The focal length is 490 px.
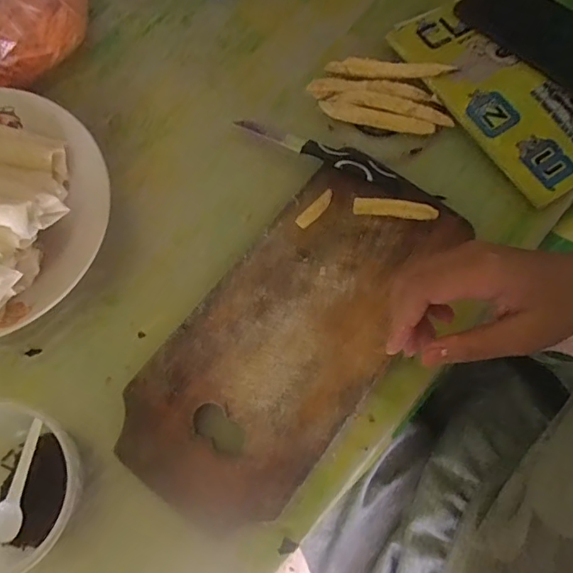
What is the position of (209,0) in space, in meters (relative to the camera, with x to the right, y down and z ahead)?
(-0.074, -0.275, 0.472)

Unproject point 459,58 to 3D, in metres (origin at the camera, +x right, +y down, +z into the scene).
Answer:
(0.153, -0.202, 0.436)

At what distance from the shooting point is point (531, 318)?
27.5 cm

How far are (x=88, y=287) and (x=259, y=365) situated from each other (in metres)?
0.150

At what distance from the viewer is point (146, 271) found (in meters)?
0.396

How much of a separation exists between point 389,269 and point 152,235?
19.3 centimetres

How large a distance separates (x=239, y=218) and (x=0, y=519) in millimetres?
266

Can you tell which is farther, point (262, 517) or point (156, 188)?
point (156, 188)

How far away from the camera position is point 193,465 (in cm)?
33.2

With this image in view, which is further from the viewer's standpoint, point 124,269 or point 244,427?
point 124,269

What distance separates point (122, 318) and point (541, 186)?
0.353 metres

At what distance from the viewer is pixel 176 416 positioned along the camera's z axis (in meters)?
0.342

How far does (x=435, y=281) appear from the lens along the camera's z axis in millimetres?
272

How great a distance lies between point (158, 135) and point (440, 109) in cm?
24.3

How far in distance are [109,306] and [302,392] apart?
0.164 m

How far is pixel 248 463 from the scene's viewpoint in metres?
0.333

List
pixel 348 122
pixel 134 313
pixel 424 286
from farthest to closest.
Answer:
pixel 348 122 → pixel 134 313 → pixel 424 286

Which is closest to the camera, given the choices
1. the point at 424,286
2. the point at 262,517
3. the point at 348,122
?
the point at 424,286

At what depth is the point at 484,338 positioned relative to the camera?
0.281m

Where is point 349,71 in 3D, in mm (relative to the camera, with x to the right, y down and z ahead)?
(57, -193, 443)

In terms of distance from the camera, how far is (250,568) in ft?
1.076

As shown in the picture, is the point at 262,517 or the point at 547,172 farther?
the point at 547,172

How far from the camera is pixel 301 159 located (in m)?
0.408
